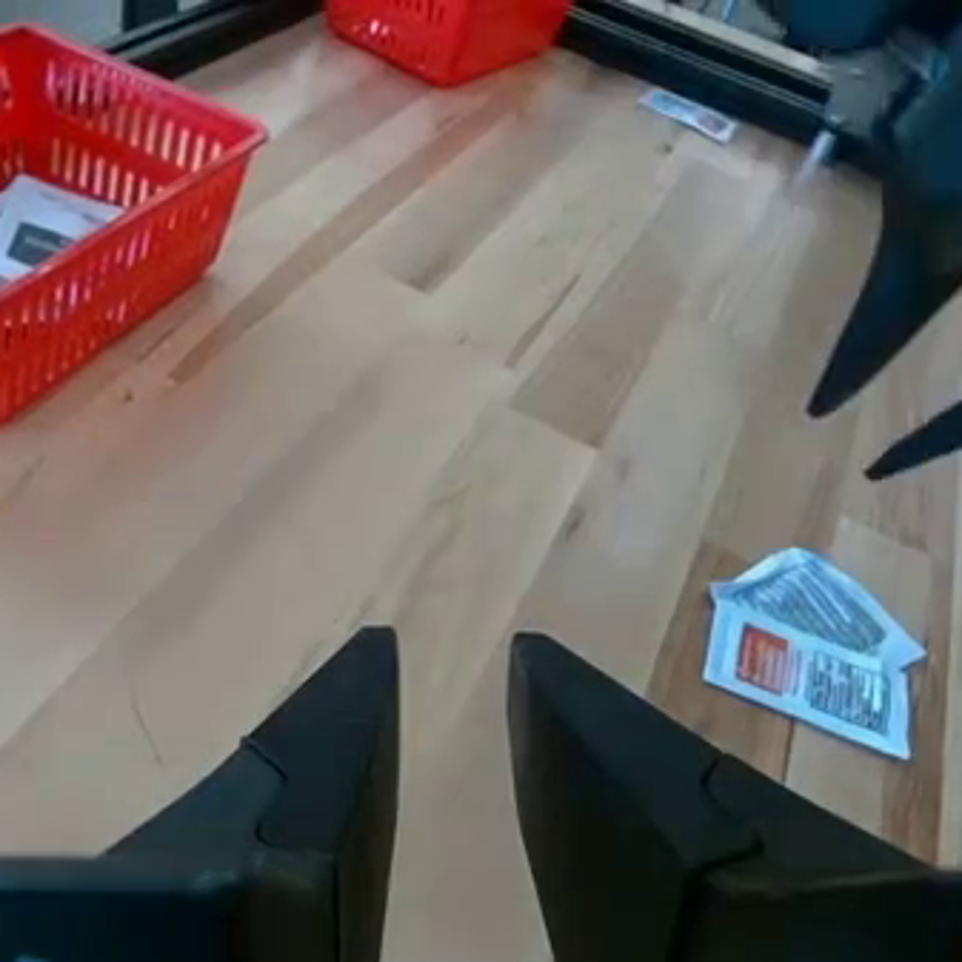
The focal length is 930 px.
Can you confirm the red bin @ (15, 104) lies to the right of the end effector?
No
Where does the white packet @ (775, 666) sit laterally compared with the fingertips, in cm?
Right by 10.9cm
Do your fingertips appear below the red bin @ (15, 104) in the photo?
Yes
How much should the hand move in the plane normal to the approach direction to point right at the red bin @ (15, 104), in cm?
Left by 15.6cm, then up by 8.7cm
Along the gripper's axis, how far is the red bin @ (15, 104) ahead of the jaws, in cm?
Around 29.6cm
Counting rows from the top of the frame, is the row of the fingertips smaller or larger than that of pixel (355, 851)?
Smaller
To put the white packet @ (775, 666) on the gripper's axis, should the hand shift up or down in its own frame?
Down
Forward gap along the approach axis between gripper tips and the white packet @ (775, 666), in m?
Around 0.156m
